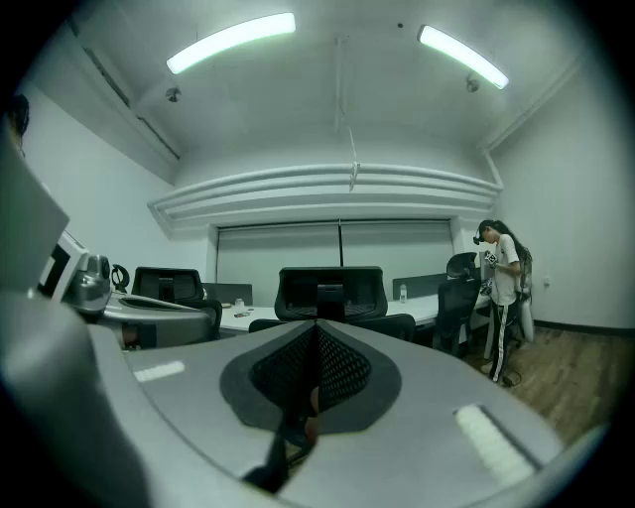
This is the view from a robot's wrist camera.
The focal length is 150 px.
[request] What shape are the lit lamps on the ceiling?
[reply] They are long, narrow strips that look slightly curved in your view.
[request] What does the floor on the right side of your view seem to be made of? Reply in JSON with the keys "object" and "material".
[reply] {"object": "floor", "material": "wood or wood-look planks"}
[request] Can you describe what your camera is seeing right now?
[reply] I see a wide, fisheye view of an office-like room with black chairs, desks along the far side, pipes running along the wall, and a person with long dark hair standing on the right.
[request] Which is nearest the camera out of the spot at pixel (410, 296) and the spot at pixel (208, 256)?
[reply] spot at pixel (410, 296)
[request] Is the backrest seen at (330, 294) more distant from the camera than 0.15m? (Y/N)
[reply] Y
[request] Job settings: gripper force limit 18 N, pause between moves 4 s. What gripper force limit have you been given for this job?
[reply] 18 N
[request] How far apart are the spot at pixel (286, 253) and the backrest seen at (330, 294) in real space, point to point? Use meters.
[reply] 1.62
